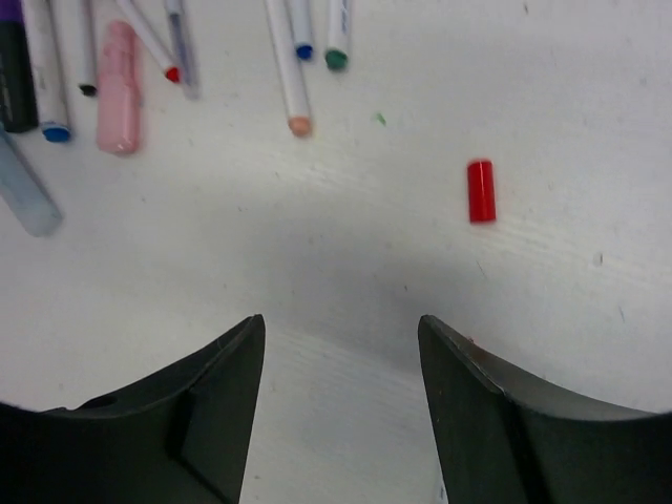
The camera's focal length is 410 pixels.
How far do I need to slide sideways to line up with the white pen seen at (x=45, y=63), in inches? 7.9 inches to the left
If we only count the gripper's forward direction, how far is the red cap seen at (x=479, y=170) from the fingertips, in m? Around 0.082 metres
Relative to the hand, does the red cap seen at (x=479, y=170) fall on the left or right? Right
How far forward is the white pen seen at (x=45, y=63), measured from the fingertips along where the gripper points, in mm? Around 195 millimetres
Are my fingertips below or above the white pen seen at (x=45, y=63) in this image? Below
